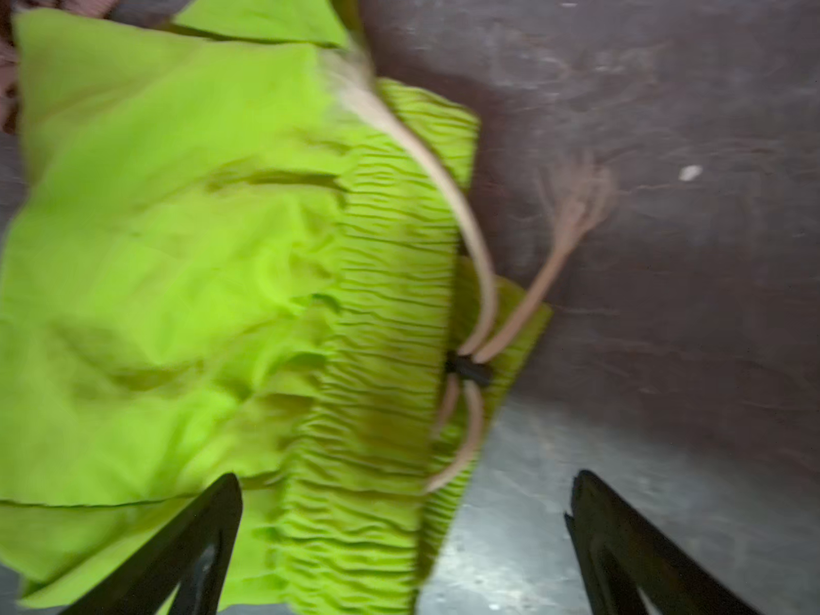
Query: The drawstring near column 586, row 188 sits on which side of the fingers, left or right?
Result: right
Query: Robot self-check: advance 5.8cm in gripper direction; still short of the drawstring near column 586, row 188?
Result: Yes
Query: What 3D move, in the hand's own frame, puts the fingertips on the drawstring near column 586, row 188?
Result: Right by 9.0cm, up by 5.7cm, forward by 10.6cm
